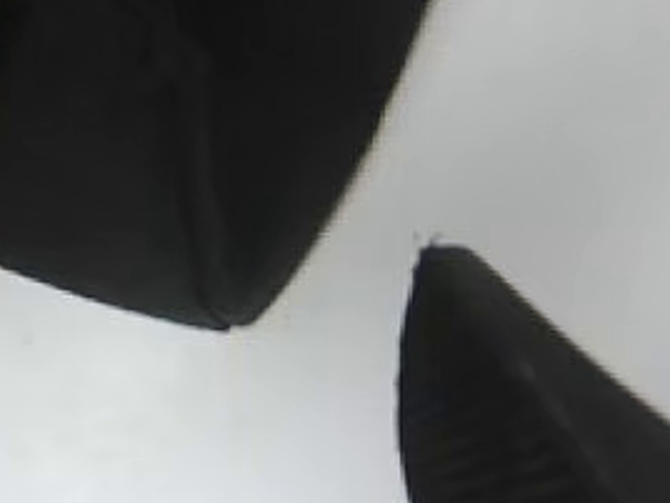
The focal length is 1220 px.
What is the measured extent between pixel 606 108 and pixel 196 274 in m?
0.123

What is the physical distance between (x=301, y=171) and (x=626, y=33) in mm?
102

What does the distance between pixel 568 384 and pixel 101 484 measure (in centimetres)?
27.5

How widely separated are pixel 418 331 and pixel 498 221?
0.769 feet

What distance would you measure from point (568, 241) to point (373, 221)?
0.052m

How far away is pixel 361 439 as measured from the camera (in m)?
0.349

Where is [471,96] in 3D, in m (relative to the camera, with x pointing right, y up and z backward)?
(0.038, 0.043, -0.346)

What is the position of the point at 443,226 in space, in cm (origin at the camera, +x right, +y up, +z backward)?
(3.0, 0.7, -34.7)

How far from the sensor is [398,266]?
34.8 centimetres

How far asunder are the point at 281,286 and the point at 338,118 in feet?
0.180

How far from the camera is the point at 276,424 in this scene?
0.350 metres

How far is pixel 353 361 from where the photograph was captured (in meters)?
0.349

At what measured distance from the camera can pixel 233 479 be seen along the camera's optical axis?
0.351 metres

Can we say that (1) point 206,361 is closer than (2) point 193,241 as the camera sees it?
No

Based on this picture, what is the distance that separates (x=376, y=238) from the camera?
348 mm

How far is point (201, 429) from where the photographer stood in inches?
13.85

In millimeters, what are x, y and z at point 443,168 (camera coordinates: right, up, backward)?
(30, 23, -347)

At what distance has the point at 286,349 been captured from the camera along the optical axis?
13.78 inches

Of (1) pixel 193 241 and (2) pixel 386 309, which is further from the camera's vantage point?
(2) pixel 386 309

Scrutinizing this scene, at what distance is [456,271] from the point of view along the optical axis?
0.386 feet
